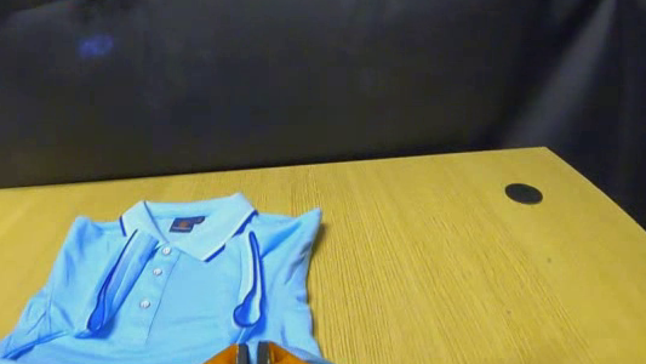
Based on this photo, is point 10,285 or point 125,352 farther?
point 10,285

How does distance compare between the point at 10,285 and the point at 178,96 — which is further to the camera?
the point at 178,96

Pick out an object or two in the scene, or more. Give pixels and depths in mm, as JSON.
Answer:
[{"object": "wooden table", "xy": [541, 319], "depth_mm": 290}]

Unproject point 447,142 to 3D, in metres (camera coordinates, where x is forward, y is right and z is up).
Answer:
(0.610, 0.207, 0.072)

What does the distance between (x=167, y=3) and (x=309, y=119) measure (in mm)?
267

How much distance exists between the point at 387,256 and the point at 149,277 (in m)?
0.242

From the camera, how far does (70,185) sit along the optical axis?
1.754 ft

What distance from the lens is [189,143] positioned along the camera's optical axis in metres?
0.533

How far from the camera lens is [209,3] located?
0.425m

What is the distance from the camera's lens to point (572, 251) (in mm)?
369

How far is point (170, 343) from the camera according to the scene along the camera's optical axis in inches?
10.87

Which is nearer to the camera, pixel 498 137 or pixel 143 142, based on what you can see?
pixel 143 142

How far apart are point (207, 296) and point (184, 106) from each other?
30.6 centimetres

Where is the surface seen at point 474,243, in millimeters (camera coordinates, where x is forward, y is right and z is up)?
(399, 169, -74)

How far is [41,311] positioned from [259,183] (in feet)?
1.117

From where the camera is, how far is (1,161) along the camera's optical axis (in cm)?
47.7

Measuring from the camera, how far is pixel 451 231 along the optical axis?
1.383ft

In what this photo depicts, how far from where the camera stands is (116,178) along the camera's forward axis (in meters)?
0.546
